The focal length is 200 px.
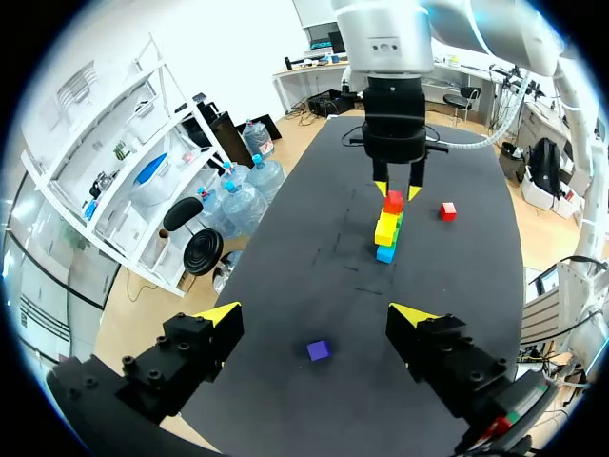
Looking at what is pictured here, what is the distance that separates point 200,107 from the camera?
4.454ft

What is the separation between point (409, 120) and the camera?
0.17 metres

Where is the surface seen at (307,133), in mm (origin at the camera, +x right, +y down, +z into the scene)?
(-66, -1141, 2115)

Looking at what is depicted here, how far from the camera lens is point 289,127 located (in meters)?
2.33

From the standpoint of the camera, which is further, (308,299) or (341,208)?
(341,208)

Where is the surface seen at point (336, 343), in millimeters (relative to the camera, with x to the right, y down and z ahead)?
(40, 196, 316)

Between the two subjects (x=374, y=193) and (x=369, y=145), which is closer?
(x=369, y=145)

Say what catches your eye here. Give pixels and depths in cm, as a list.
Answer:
- purple cube (319, 350): 29.0 cm

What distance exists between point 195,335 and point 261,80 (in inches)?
110.95

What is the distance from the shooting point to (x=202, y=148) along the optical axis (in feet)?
4.50

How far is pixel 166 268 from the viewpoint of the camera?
1.18 meters

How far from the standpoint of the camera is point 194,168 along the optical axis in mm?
1225

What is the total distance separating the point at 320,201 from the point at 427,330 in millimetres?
458

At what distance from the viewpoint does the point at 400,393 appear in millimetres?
233

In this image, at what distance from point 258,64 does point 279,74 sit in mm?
332

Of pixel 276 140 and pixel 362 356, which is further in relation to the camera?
pixel 276 140

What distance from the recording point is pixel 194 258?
1034mm

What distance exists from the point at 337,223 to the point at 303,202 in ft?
0.38
